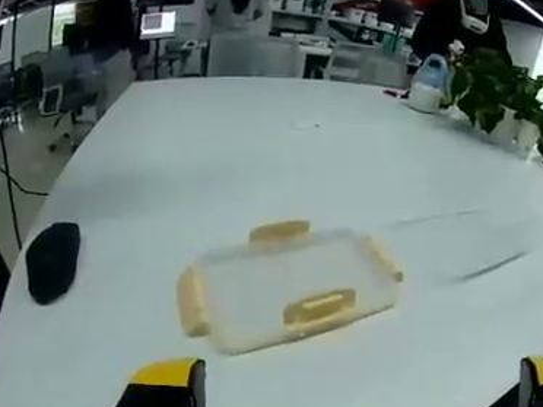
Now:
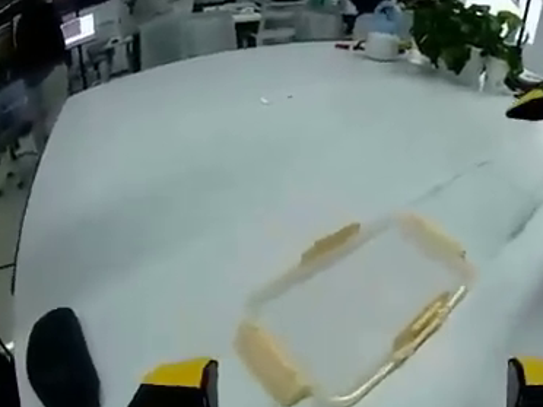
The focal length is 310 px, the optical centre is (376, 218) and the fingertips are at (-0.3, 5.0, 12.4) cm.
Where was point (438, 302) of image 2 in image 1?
[339, 295]
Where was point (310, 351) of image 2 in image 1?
[226, 304]
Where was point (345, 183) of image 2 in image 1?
[324, 198]
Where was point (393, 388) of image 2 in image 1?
[278, 355]
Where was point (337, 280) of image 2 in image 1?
[275, 264]
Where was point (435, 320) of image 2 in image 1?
[337, 314]
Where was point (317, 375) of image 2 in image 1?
[222, 322]
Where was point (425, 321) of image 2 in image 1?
[320, 307]
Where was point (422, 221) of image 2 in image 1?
[372, 241]
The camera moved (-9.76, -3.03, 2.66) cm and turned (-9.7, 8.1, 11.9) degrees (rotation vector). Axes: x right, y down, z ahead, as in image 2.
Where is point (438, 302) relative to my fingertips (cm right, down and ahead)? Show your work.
Match in image 1: (339, 295)
Lens distortion: small
Without the rotation = (339, 295) rotated by (9.7, -8.1, -11.9) degrees = (307, 253)
Disparity in x = 307 - 438 = -131 px
Pixels from centre = 307 - 376 = -69 px
Depth = (focal length × move right - pixels from centre × move ahead) / disparity = (310 × (-9.76) - (-69) × 2.66) / (-131) = (-3025.6 - (-183.54)) / (-131) = -2842.06 / (-131) = 21.7 cm
Right of the camera ≈ 4.6 cm
Down from the camera ≈ 6.2 cm
From the fingertips = (right, down, depth) - fingertips = (4.6, 6.2, 21.7) - (-0.3, 5.0, 12.4) = (4.9, 1.2, 9.3) cm
Is that point where the fingertips would close? no
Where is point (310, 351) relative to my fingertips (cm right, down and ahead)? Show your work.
Match in image 1: (226, 304)
Lens distortion: too large to triangulate
Depth by eye ≈ 19.7 cm
Right of the camera ≈ -4.6 cm
Down from the camera ≈ 9.2 cm
From the fingertips = (right, down, depth) - fingertips = (-4.6, 9.2, 19.7) - (-0.3, 5.0, 12.4) = (-4.3, 4.2, 7.3) cm
Is that point where the fingertips would close? no
